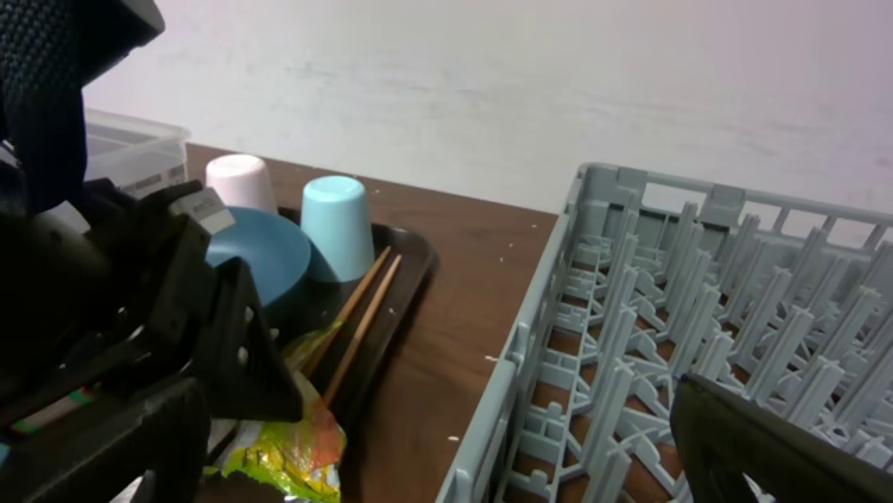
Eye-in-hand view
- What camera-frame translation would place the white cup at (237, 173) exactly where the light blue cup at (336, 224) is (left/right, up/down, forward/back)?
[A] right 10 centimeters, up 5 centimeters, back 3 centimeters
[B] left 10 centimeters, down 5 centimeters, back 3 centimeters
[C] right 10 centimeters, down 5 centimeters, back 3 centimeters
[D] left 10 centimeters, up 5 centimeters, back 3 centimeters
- [C]
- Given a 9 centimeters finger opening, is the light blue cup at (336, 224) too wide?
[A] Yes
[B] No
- [B]
